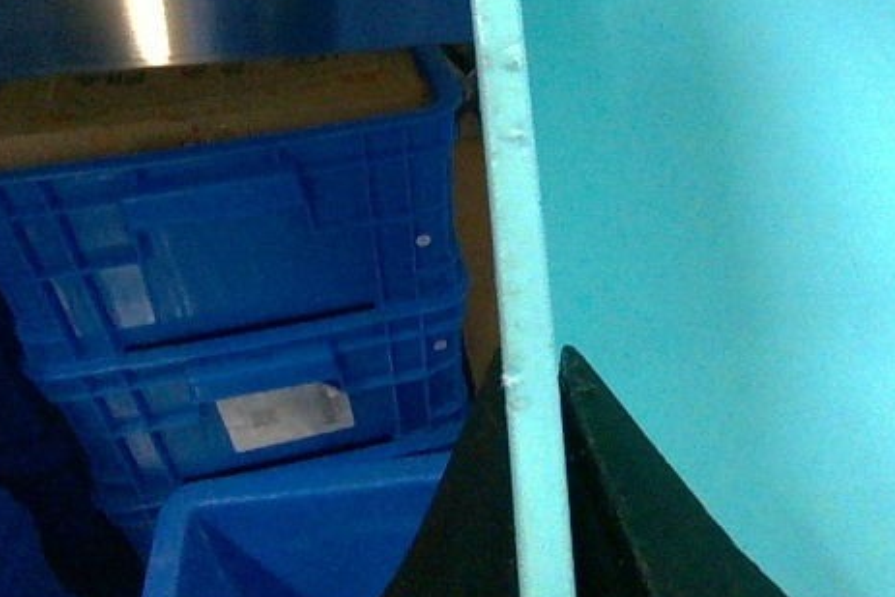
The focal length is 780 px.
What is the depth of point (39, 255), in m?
0.485
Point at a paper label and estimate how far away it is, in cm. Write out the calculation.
Location: (285, 416)
Opposite edges: (227, 427), (348, 400)
Apparent size = sqrt((348 - 227)^2 + (427 - 400)^2) = 124 px
Physical size ≈ 9.4 cm
Depth = focal length * physical size / apparent size = 780 * 9.4 / 124 = 59.1 cm
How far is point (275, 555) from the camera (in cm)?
46.1
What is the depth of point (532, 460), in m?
0.073
